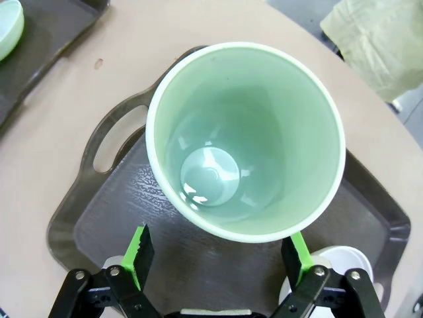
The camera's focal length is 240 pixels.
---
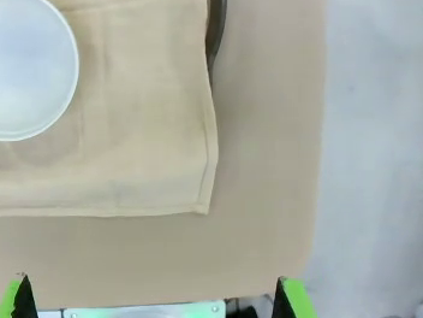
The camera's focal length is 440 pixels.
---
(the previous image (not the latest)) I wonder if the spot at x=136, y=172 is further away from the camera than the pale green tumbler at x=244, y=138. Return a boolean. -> true
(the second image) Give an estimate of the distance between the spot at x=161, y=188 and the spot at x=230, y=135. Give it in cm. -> Best guess: 7.7 cm.
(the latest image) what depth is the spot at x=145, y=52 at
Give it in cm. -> It's 34.2 cm away.
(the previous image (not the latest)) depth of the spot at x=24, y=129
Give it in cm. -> 23.6 cm, roughly.
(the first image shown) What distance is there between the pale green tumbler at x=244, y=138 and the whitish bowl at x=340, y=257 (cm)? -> About 16.3 cm.
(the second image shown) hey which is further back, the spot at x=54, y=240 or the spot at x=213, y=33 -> The more distant is the spot at x=54, y=240.
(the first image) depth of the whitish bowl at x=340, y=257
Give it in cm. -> Looks like 21.6 cm.
